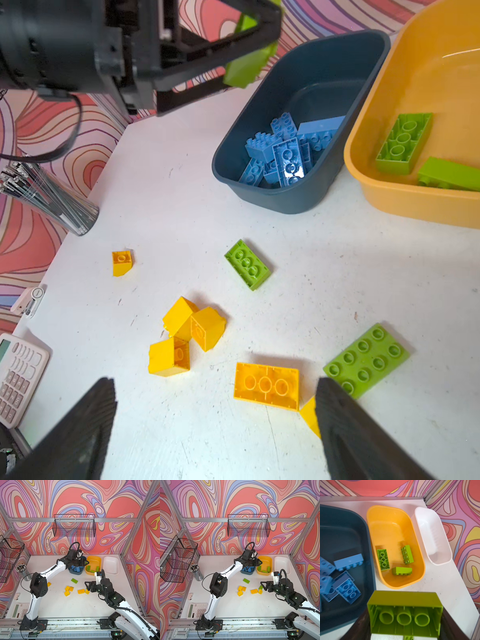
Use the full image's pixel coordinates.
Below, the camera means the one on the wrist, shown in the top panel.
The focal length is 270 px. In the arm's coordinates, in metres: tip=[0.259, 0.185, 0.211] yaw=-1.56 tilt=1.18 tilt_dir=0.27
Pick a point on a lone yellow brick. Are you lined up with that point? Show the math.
Lone yellow brick: pixel (122, 262)
Spot straight below the gripper: (330, 427)
Gap right in the image ≈ -0.288 m
Gap up in the image ≈ 0.240 m
Image right, in the arm's axes = (cos(yaw), sin(yaw)) = (cos(-1.56), sin(-1.56)) = (0.011, -1.000)
Image up, in the arm's axes = (-sin(yaw), cos(yaw)) = (1.000, 0.011)
Move = gap right * image right + gap up * image up = -0.288 * (0.011, -1.000) + 0.240 * (1.000, 0.011) = (0.237, 0.291) m
Goal = tip + move = (0.259, 0.185) + (0.237, 0.291) = (0.496, 0.476) m
Length of the move = sqrt(0.237^2 + 0.291^2) = 0.375 m
Lined up (within 0.02 m)? 0.375 >= 0.02, so no
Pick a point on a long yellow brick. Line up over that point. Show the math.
Long yellow brick: pixel (267, 385)
Spot straight below the gripper: (330, 427)
Gap right in the image ≈ -0.045 m
Gap up in the image ≈ 0.031 m
Image right, in the arm's axes = (cos(yaw), sin(yaw)) = (cos(-1.56), sin(-1.56)) = (0.011, -1.000)
Image up, in the arm's axes = (-sin(yaw), cos(yaw)) = (1.000, 0.011)
Move = gap right * image right + gap up * image up = -0.045 * (0.011, -1.000) + 0.031 * (1.000, 0.011) = (0.031, 0.045) m
Goal = tip + move = (0.259, 0.185) + (0.031, 0.045) = (0.290, 0.230) m
Length of the move = sqrt(0.031^2 + 0.045^2) = 0.055 m
Lined up before moving (within 0.02 m)? 0.055 >= 0.02, so no
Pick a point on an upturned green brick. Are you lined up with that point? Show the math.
Upturned green brick: pixel (247, 264)
Spot straight below the gripper: (330, 427)
Gap right in the image ≈ -0.056 m
Gap up in the image ≈ 0.166 m
Image right, in the arm's axes = (cos(yaw), sin(yaw)) = (cos(-1.56), sin(-1.56)) = (0.011, -1.000)
Image up, in the arm's axes = (-sin(yaw), cos(yaw)) = (1.000, 0.011)
Move = gap right * image right + gap up * image up = -0.056 * (0.011, -1.000) + 0.166 * (1.000, 0.011) = (0.165, 0.058) m
Goal = tip + move = (0.259, 0.185) + (0.165, 0.058) = (0.424, 0.243) m
Length of the move = sqrt(0.165^2 + 0.058^2) = 0.175 m
Lined up (within 0.02 m)? 0.175 >= 0.02, so no
